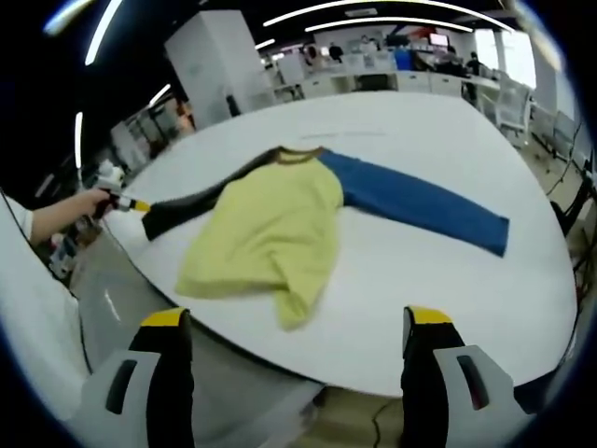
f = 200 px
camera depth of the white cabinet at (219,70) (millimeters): 2073
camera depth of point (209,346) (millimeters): 231
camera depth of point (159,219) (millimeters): 451
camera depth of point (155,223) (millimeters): 450
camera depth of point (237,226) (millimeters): 369
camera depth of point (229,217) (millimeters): 394
